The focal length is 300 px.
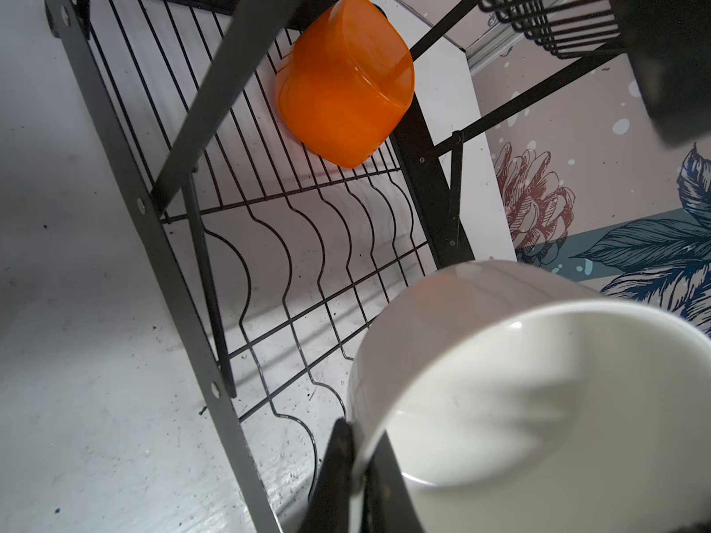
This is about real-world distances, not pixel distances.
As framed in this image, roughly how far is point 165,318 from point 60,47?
173 millimetres

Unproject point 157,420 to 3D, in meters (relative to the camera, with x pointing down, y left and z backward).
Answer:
(0.088, 0.121, -0.185)

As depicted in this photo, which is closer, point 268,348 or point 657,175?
point 268,348

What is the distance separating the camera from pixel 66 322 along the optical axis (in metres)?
0.167

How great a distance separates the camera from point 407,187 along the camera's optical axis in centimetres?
36.7

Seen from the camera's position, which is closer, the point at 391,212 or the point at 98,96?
the point at 98,96

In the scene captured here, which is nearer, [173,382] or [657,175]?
[173,382]

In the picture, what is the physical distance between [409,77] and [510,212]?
508mm

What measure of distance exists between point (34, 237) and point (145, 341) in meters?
0.078

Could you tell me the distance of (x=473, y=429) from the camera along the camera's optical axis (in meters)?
0.137

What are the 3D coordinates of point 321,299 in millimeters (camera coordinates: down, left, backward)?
(26, 30, -266)

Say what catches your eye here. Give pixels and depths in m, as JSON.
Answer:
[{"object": "orange bowl", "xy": [342, 89], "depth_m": 0.230}]

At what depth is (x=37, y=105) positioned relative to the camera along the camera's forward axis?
176mm

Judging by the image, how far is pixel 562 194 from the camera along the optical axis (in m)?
0.586

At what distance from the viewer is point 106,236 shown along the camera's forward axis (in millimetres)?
185

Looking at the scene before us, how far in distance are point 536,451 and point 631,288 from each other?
0.561 meters

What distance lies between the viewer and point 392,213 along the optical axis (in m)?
0.334

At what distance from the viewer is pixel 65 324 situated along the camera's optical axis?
0.548 feet
